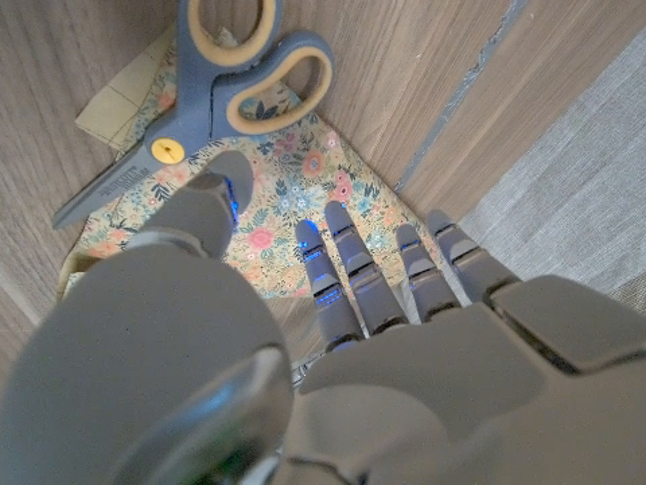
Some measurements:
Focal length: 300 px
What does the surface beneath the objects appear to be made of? Wood or wood-effect laminate
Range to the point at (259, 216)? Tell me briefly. It's 25.6 centimeters away.
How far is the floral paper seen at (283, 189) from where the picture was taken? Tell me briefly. I'd say 24.6 centimeters.
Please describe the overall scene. The view looks past a grey, jointed robotic hand whose fingers extend over a piece of material printed with colourful flowers. Scissors with grey and tan handles and a yellow pivot rest near the thumb, partly over the material. The items lie on a brown wood-grain surface, and a grey textile-like area is visible on the right.
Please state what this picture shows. A grey robotic hand reaches towards a piece of floral-patterned material on a wood-grain surface, with a pair of scissors lying beside it.
